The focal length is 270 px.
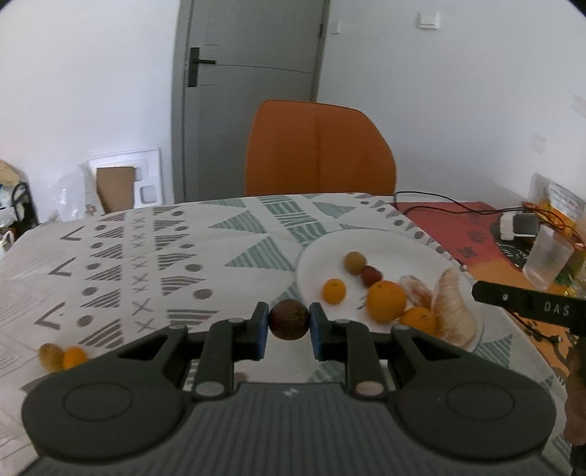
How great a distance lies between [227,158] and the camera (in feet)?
5.177

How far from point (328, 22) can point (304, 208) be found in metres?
1.577

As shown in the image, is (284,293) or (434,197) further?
(434,197)

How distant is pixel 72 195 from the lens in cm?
110.3

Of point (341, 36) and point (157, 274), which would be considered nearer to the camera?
point (157, 274)

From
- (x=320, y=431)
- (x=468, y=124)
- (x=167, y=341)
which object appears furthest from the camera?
(x=468, y=124)

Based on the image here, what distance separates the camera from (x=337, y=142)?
29.98 inches

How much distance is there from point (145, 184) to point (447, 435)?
1.699 meters

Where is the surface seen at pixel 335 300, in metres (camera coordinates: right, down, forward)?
(0.044, 0.054, 0.266)

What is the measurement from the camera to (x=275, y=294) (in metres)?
0.278

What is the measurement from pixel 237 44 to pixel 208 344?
1.641 metres

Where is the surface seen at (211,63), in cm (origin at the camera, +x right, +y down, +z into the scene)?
(-43.9, -100.6, 121.5)

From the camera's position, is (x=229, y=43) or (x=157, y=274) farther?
(x=229, y=43)

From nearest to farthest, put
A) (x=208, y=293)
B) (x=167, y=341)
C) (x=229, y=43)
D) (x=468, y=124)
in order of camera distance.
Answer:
(x=167, y=341) → (x=208, y=293) → (x=468, y=124) → (x=229, y=43)

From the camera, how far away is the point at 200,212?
1.326 feet

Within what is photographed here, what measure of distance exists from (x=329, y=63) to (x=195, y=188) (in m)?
1.135

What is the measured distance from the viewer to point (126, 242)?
32.0 cm

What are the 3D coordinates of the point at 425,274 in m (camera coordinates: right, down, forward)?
(0.169, 0.037, 0.311)

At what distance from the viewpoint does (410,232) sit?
0.413 m

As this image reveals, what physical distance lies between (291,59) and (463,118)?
43.63 inches

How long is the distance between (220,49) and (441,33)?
112.7cm

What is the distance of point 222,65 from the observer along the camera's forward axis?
1.251 metres

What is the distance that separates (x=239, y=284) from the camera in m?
0.284
